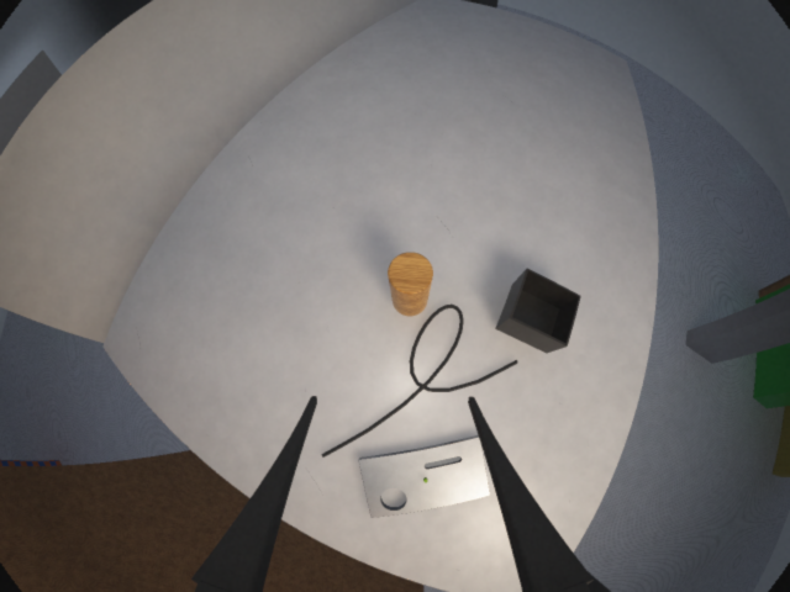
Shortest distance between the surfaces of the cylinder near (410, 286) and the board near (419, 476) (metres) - 0.14 metres
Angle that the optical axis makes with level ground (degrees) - 72°
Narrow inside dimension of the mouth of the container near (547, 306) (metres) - 0.05 metres
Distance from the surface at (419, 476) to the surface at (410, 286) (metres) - 0.19 metres
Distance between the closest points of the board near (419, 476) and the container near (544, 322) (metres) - 0.11 metres
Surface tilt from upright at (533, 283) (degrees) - 0°
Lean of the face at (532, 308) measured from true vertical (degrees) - 90°
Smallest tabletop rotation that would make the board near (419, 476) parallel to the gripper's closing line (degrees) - 10°
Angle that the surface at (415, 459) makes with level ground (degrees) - 0°
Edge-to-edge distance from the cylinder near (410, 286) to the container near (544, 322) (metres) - 0.08 metres
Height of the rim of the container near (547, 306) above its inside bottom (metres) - 0.05 metres
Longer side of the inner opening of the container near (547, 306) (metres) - 0.06 metres
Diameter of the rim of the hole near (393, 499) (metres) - 0.03 metres
